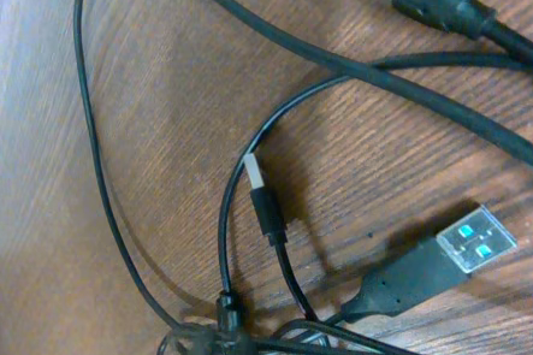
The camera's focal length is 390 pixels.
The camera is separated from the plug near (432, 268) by 10.2 cm.
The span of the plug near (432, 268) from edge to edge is 1.3 cm.
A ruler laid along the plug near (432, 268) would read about 5.1 cm.
